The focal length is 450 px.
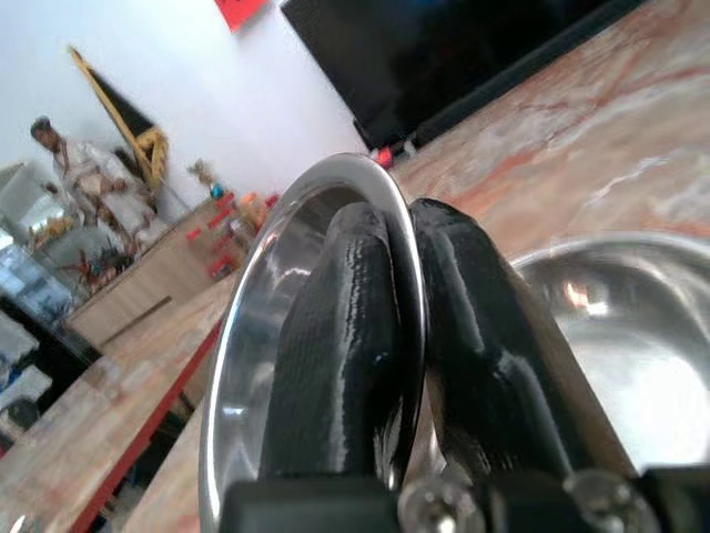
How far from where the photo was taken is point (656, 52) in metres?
0.514

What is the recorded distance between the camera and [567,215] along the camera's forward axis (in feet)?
1.184

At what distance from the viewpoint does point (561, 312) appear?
241mm

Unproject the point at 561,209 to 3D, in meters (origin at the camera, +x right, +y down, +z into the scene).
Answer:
(0.175, -0.042, 0.374)

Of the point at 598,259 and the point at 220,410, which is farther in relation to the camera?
the point at 598,259

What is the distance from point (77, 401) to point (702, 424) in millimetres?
1321

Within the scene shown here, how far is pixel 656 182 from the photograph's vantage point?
12.61 inches

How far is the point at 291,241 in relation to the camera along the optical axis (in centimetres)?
17.3

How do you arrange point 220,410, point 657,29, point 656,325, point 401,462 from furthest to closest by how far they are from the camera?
1. point 657,29
2. point 656,325
3. point 220,410
4. point 401,462

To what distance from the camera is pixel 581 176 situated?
15.65 inches

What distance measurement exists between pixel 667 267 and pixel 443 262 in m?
0.172

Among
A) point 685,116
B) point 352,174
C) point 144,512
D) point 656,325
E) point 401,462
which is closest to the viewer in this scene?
point 401,462

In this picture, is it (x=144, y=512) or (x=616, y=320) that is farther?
(x=144, y=512)

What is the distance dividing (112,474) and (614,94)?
78.7cm

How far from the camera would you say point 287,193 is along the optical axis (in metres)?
0.171

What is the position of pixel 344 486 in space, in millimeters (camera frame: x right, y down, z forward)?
(-1, 29, 56)

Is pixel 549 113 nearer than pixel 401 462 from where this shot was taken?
No

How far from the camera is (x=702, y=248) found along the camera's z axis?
0.621 ft

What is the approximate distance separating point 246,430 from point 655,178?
32.9cm

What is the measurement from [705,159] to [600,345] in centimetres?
18.6

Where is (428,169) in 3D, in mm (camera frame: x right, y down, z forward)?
(126, -151, 750)

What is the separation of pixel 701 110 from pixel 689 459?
317 mm

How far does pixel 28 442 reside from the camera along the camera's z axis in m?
1.117
